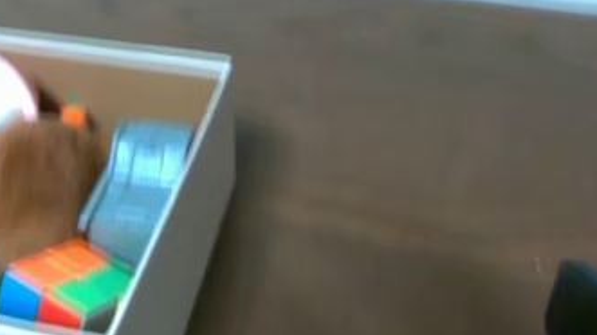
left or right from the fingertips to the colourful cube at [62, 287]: left
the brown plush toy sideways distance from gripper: left: 12.1 cm
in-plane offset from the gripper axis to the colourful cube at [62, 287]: left: 8.9 cm and down: 11.8 cm
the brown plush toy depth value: 29.1 cm
